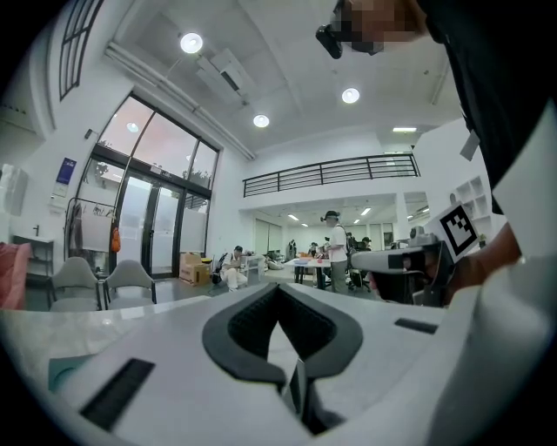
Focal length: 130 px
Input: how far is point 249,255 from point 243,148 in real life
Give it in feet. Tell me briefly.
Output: Estimated: 14.4 feet.
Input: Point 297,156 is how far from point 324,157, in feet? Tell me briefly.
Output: approx 3.5 feet
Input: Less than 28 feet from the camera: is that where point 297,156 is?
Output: Yes
